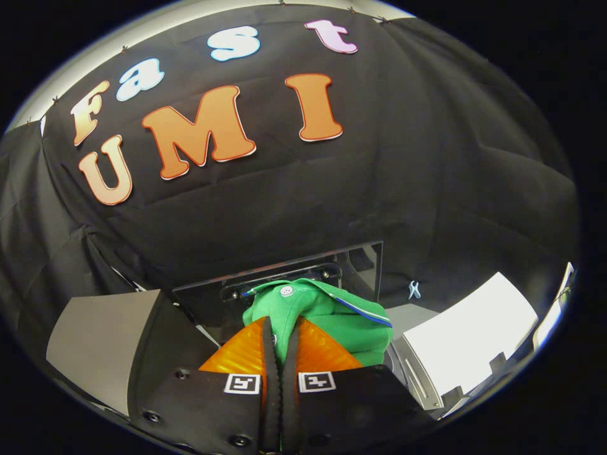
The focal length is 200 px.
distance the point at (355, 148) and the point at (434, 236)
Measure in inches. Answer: 27.6
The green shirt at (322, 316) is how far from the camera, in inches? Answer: 5.6
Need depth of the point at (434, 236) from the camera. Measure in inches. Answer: 38.1
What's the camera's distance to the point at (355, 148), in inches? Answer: 29.9
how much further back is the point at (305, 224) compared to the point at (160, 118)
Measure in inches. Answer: 15.2
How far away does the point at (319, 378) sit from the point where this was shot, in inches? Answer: 2.4
